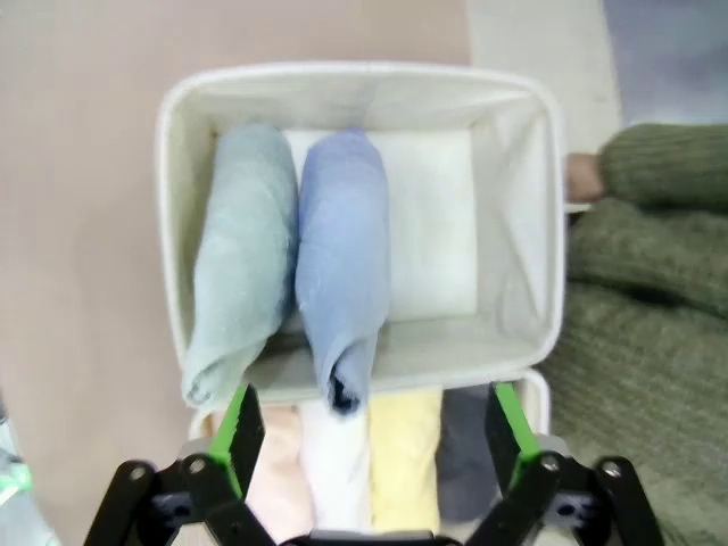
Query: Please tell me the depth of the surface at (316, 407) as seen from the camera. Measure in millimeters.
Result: Approximately 336 millimetres
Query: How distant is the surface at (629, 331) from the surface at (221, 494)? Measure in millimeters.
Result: Approximately 361 millimetres
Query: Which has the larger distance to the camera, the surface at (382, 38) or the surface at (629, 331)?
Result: The surface at (382, 38)
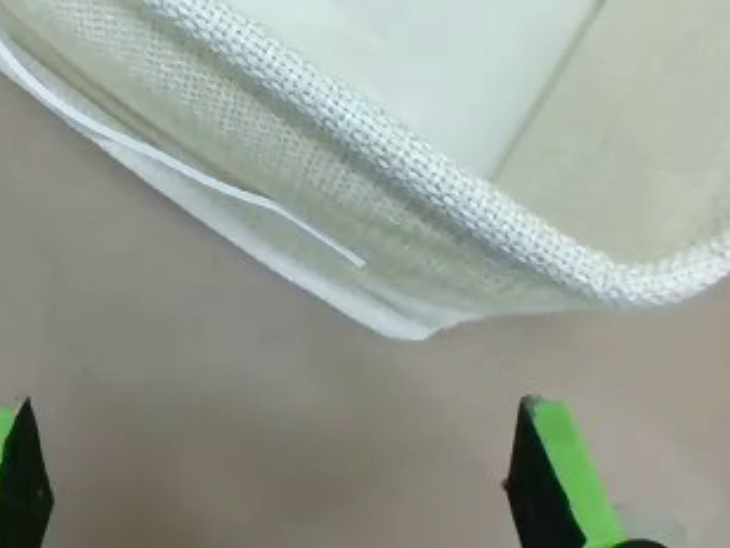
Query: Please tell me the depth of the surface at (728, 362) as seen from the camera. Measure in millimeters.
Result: Approximately 292 millimetres
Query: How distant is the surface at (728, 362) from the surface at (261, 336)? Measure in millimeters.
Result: Approximately 168 millimetres
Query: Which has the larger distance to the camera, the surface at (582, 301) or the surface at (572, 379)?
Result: The surface at (572, 379)
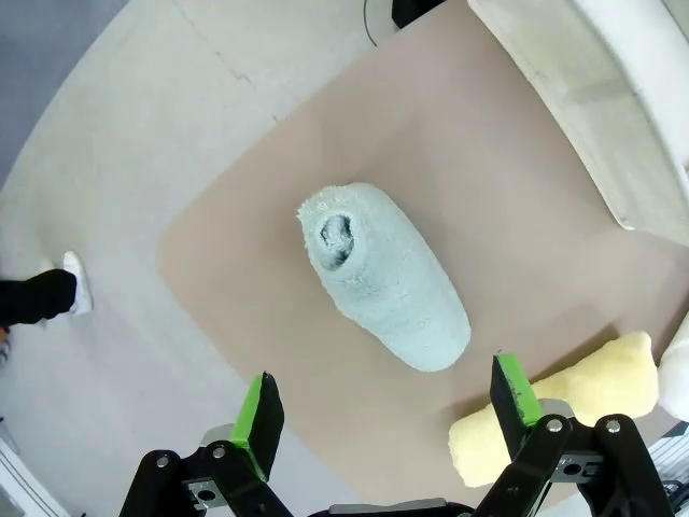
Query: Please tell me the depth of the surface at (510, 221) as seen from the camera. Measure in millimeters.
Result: Approximately 330 millimetres
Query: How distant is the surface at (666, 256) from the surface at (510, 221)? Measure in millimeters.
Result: Approximately 195 millimetres
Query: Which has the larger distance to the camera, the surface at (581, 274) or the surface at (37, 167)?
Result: The surface at (37, 167)
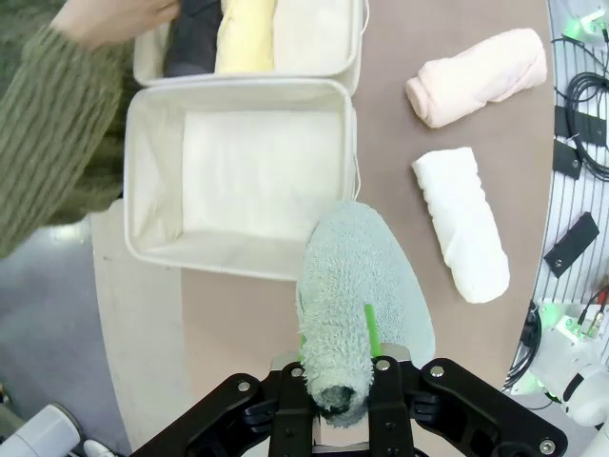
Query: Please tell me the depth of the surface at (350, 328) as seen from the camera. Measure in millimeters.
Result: Approximately 122 millimetres
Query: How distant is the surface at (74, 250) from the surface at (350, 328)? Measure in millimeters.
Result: Approximately 2054 millimetres
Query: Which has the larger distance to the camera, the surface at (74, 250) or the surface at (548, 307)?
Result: The surface at (74, 250)
